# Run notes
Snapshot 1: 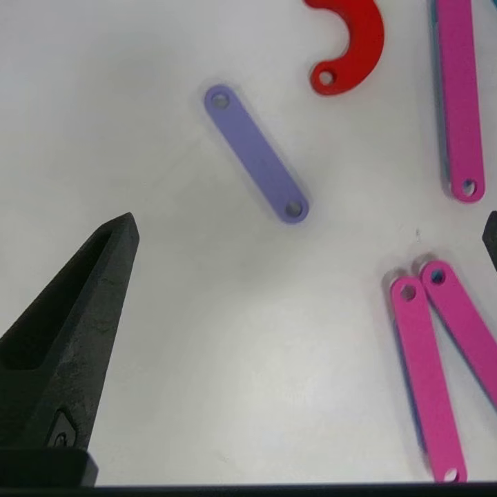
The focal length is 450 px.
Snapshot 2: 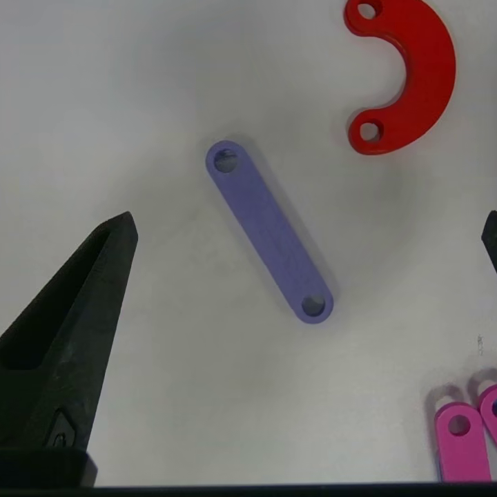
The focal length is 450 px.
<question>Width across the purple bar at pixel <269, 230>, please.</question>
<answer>Just about 0.019 m.</answer>
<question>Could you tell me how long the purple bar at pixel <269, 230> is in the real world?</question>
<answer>About 0.088 m, I think.</answer>
